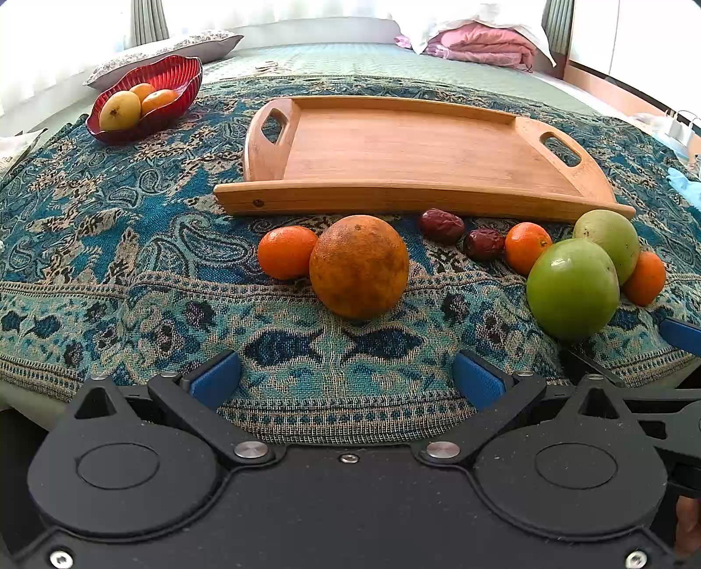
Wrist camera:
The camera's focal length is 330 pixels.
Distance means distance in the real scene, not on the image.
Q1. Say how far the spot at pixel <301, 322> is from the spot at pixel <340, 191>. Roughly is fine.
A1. 10 cm

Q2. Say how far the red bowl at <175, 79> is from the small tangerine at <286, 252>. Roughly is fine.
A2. 55 cm

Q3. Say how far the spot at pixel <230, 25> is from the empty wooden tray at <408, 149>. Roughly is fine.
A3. 164 cm

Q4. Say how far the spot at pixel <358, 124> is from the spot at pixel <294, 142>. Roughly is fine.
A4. 9 cm

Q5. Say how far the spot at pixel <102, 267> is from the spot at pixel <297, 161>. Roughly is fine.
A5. 19 cm

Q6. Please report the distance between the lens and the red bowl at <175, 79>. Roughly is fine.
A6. 47 cm

